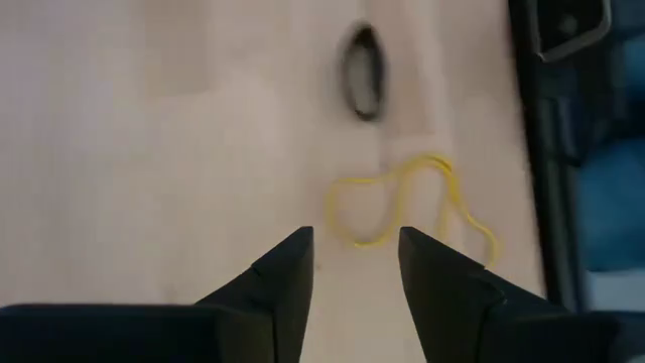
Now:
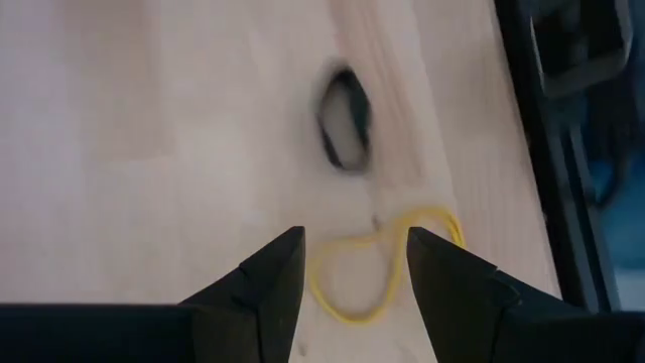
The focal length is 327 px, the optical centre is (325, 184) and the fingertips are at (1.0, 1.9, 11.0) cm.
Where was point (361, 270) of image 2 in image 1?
[368, 204]
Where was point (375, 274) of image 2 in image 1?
[380, 207]
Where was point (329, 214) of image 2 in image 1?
[343, 155]
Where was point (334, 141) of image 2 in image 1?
[353, 93]
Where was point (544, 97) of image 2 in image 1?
[540, 66]
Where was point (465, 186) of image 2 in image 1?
[462, 139]
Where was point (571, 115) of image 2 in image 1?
[561, 84]
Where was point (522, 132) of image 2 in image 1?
[518, 98]
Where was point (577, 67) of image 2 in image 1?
[568, 41]
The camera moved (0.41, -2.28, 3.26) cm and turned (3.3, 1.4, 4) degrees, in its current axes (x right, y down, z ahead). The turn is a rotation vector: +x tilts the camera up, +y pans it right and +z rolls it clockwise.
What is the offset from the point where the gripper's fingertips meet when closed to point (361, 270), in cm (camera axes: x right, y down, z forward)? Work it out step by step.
Match in image 1: (368, 204)
Lens distortion: small
With the camera's turn undone = (368, 204) rotated by (-3.3, -1.4, -4) degrees = (362, 220)
Disparity in y = 220 − 270 = -50 px
Pixels from centre = 220 − 184 = 36 px
Depth = (focal length × move down − pixels from centre × move ahead) / disparity = (327 × (-2.28) − 36 × 3.26) / (-50) = (-745.56 − 117.36) / (-50) = -862.92 / (-50) = 17.3 cm
Right of the camera = (x − centre x) × depth / focal length = (361 − 325) × 17.3 / 327 = 1.9 cm
Down from the camera = (y − centre y) × depth / focal length = (270 − 184) × 17.3 / 327 = 4.5 cm
Offset = (right, down, depth) − fingertips = (1.9, 4.5, 17.3) − (1.0, 1.9, 11.0) = (0.9, 2.6, 6.3) cm
Between the fingers? no
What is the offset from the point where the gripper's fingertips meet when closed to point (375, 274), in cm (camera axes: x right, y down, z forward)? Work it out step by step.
Match in image 1: (380, 207)
Lens distortion: small
With the camera's turn undone = (380, 207) rotated by (-3.3, -1.4, -4) degrees = (374, 222)
Disparity in y = 222 − 274 = -52 px
Pixels from centre = 222 − 184 = 38 px
Depth = (focal length × move down − pixels from centre × move ahead) / disparity = (327 × (-2.28) − 38 × 3.26) / (-52) = (-745.56 − 123.88) / (-52) = -869.44 / (-52) = 16.7 cm
Right of the camera = (x − centre x) × depth / focal length = (375 − 325) × 16.7 / 327 = 2.6 cm
Down from the camera = (y − centre y) × depth / focal length = (274 − 184) × 16.7 / 327 = 4.6 cm
Offset = (right, down, depth) − fingertips = (2.6, 4.6, 16.7) − (1.0, 1.9, 11.0) = (1.6, 2.7, 5.7) cm
Between the fingers? no
